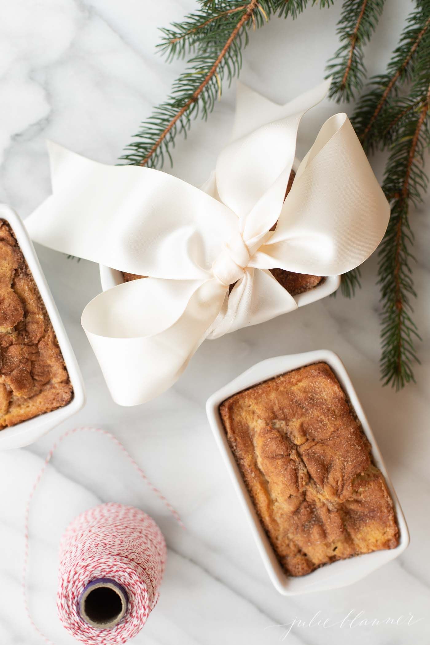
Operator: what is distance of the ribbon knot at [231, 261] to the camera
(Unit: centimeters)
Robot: 39.8 centimeters
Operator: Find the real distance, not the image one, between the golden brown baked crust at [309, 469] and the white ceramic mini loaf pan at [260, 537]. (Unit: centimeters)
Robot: 5.1 centimeters
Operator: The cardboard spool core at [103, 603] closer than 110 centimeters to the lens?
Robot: yes
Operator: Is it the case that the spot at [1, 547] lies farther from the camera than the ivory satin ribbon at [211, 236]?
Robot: yes
